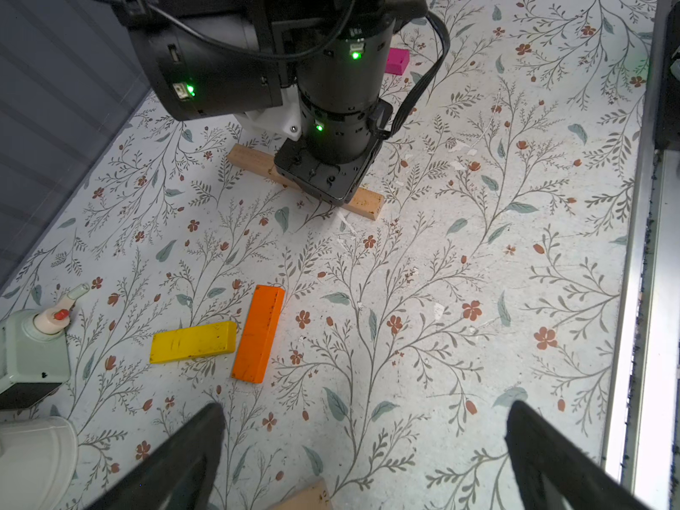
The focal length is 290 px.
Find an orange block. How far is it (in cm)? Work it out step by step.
Position in the image: (259, 332)
Endpoints: (244, 329), (274, 337)
Apparent size = sqrt((274 - 244)**2 + (337 - 329)**2) = 31 px
Physical size ~ 3.2 cm
Depth = focal length * physical size / apparent size = 290 * 3.2 / 31 = 29.9 cm
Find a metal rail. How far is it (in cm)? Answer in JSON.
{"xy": [661, 308], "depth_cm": 24.1}
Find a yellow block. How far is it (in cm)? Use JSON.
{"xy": [194, 343], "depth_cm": 29.7}
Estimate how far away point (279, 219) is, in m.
0.347
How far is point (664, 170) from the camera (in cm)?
28.0
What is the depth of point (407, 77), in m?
0.388
